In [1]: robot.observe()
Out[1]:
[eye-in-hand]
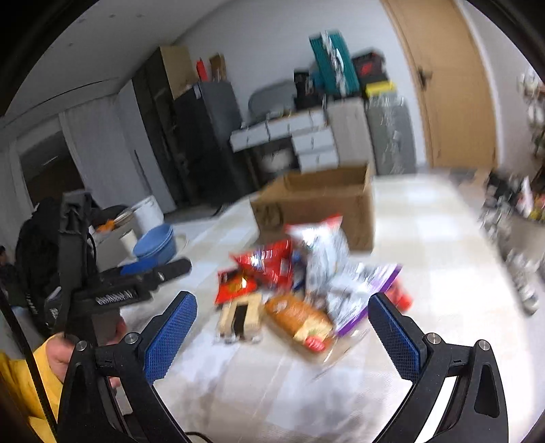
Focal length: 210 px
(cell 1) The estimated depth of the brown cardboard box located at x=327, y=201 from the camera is 321 mm.
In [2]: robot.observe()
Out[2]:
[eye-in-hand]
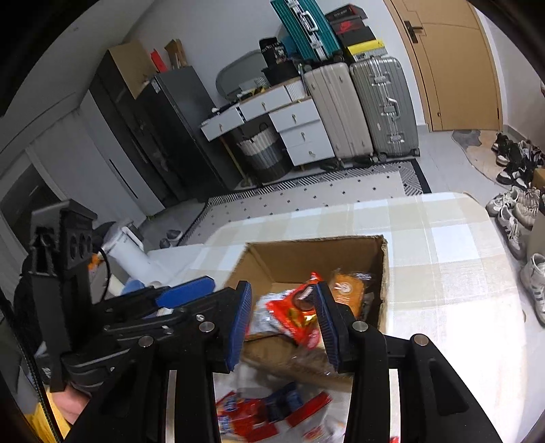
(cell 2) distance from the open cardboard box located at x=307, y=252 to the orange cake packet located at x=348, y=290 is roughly 82 mm
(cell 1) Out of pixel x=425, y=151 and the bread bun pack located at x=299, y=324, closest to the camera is the bread bun pack located at x=299, y=324.
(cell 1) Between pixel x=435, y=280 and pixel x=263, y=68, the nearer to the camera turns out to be pixel x=435, y=280.
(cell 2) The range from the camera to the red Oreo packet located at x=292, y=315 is 255 mm.
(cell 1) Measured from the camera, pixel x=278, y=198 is 363 mm away.
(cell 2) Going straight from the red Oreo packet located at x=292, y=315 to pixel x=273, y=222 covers 341 mm.
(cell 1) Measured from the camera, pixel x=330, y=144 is 1778 mm away.
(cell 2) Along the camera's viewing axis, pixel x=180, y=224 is 2310 mm out.
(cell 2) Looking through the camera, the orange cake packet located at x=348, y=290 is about 242 mm away.
